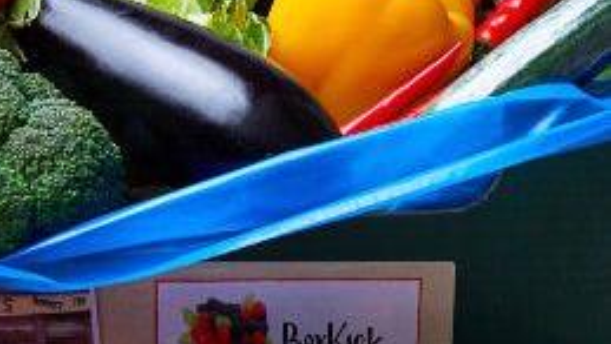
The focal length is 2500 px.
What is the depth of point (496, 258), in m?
1.248
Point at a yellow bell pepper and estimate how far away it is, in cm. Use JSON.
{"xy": [366, 15], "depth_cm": 138.0}
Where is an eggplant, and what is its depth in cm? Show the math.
Position in the image: (168, 86)
Edge pixels: (12, 22), (331, 140)
Size in pixels = √((331 - 12)² + (140 - 22)²) = 340 px
Physical size ≈ 17.5 cm
Depth = focal length × physical size / size in pixels = 2500 × 17.5 / 340 = 128.7 cm
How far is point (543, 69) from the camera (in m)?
1.299
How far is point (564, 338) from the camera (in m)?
1.270
